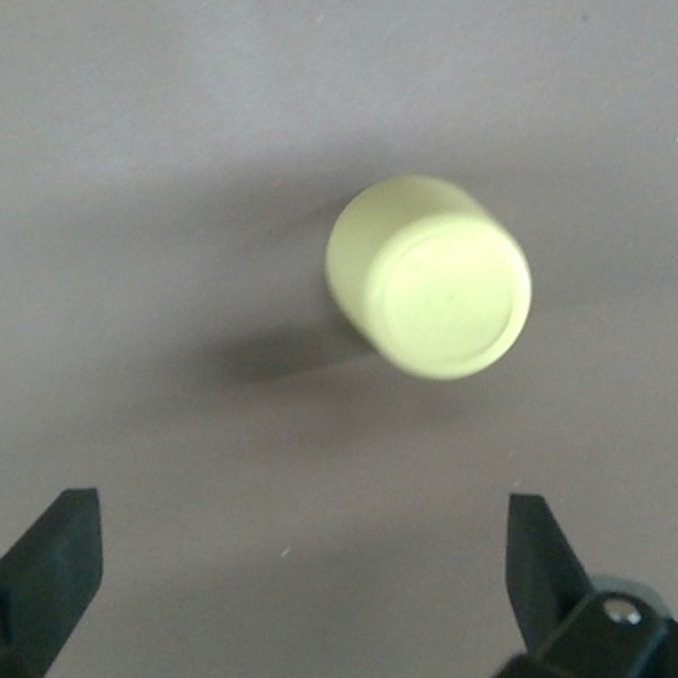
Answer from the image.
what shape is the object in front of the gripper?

roughly cylindrical, with a round end

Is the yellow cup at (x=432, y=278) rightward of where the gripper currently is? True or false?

True.

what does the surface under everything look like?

a plain grayish surface

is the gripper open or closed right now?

open

